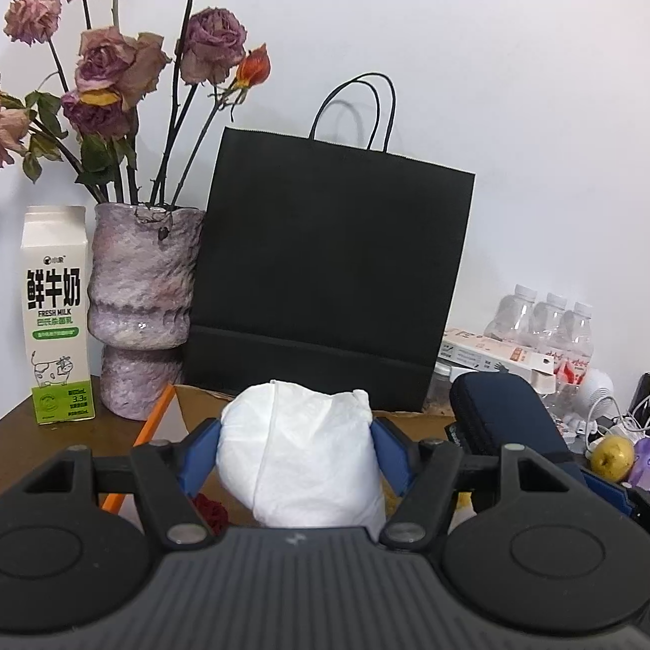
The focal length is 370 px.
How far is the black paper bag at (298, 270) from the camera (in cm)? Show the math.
Actual size ≈ 25.0 cm
Edge pixels: (199, 252), (450, 300)
Size in the image = √((450 − 199)² + (300 − 252)²) = 256 px
Depth = focal length × actual size ÷ size in the image = 370 × 25.0 ÷ 256 = 36.1 cm
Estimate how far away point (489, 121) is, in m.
0.396
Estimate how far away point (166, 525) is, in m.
0.062
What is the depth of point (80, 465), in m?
0.081
